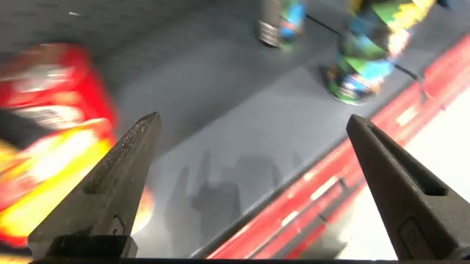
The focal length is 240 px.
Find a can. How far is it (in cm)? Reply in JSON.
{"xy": [283, 12], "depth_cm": 33.1}
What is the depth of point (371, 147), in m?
0.110
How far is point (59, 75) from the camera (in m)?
0.257
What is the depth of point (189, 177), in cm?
27.6
